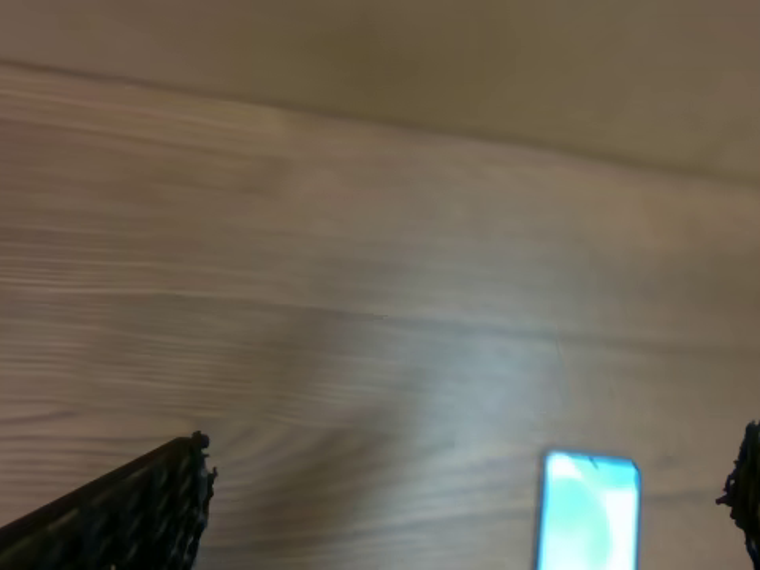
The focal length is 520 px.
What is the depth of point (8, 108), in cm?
39.1
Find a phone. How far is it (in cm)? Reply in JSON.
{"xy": [589, 496], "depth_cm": 38.6}
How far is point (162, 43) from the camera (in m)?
0.368
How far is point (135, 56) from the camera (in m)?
0.383
